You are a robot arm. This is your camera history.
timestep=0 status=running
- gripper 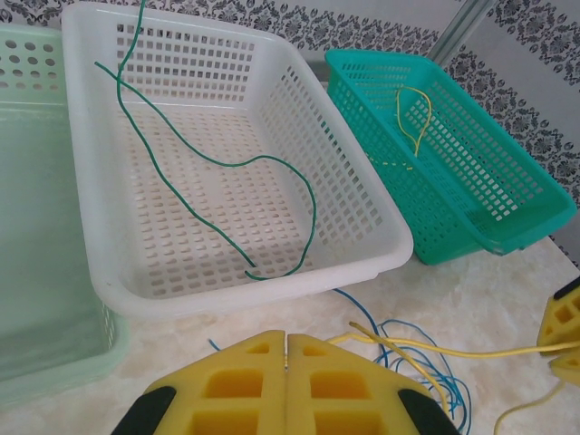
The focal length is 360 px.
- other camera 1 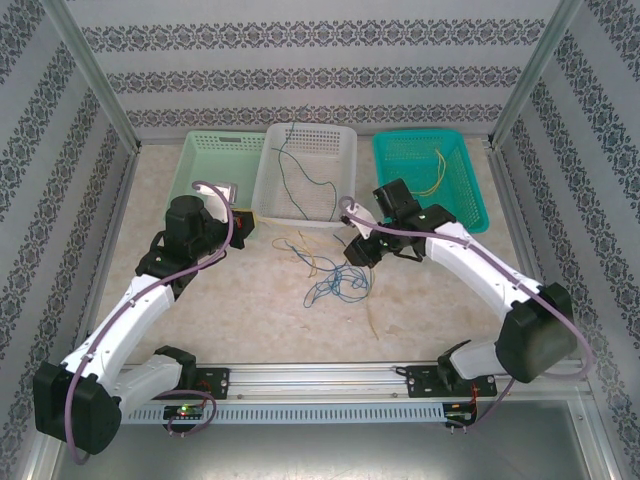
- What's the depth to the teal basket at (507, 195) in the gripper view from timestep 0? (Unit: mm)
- roughly 552mm
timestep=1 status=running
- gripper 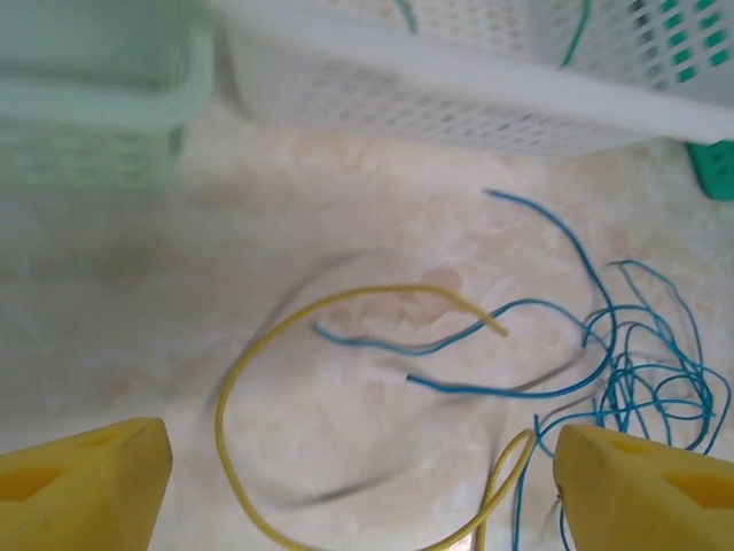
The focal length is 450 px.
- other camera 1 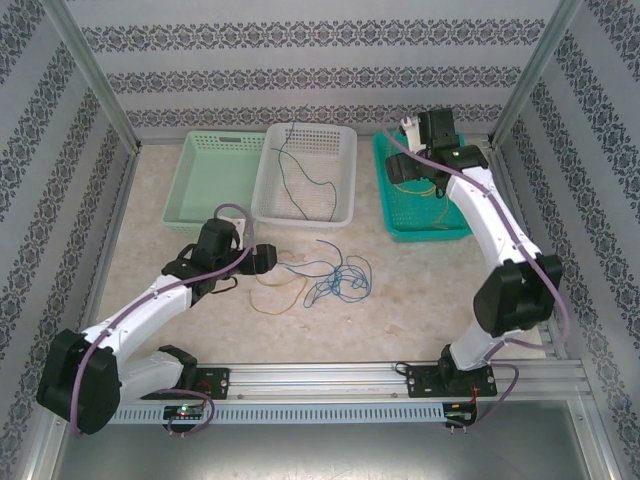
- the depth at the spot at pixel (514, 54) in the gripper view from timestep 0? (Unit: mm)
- roughly 688mm
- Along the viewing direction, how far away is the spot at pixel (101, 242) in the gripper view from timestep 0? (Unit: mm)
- roughly 218mm
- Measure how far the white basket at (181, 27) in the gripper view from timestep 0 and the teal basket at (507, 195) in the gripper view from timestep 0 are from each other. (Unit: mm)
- roughly 522mm
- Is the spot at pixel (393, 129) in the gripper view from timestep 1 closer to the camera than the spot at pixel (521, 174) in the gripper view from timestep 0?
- yes
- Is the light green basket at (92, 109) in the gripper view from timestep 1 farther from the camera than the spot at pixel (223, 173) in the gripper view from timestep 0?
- no
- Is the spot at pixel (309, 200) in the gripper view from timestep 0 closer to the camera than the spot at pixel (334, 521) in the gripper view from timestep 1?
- no
